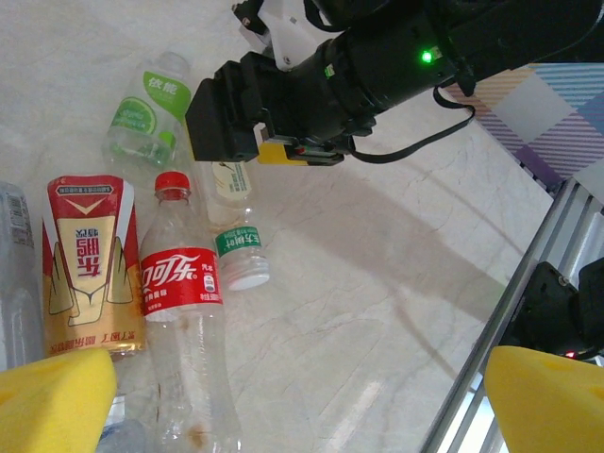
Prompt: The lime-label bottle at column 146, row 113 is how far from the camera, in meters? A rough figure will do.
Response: roughly 0.33 m

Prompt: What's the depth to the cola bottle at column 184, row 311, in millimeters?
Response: roughly 273 mm

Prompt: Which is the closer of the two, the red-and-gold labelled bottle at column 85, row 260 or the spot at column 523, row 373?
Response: the spot at column 523, row 373

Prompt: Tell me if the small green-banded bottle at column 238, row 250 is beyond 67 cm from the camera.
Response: no

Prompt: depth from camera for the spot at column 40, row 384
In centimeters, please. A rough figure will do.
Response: roughly 7 cm

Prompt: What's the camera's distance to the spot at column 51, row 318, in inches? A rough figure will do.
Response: roughly 10 in

